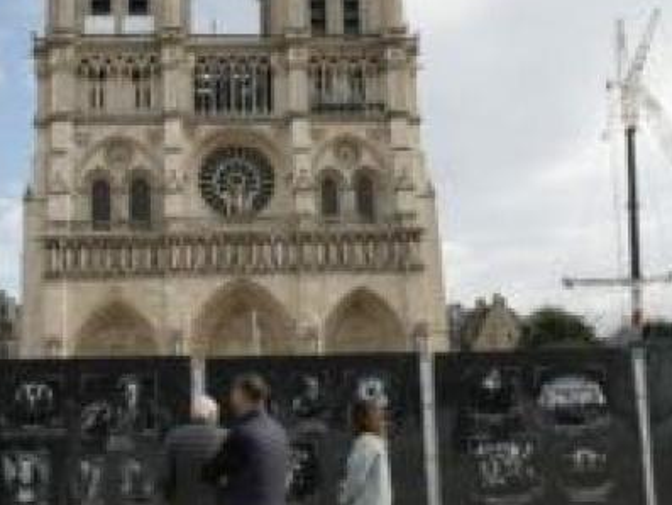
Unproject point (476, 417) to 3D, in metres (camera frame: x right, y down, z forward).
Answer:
(1.38, 1.63, 12.49)

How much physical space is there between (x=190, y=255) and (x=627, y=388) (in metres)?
44.1

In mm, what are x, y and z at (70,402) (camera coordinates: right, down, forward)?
(-2532, 1427, 11933)

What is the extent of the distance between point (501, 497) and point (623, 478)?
1270mm

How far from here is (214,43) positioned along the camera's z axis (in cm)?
5933

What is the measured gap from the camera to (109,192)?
2240 inches

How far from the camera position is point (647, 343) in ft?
43.7

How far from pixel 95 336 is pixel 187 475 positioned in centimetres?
4849

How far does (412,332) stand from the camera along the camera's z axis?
2206 inches

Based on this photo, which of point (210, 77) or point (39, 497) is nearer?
point (39, 497)

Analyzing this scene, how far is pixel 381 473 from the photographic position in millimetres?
8871

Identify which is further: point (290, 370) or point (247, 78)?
point (247, 78)

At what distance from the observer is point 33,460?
11.8 metres

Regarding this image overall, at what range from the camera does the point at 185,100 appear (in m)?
57.9

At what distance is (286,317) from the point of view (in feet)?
183

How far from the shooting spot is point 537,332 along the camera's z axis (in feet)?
247

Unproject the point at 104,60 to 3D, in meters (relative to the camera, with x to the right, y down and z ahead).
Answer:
(-10.75, -8.90, 57.78)

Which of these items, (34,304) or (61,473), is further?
(34,304)

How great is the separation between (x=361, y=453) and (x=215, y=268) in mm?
47528

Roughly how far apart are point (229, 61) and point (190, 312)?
12567mm

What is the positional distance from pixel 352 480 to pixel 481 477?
3860 millimetres
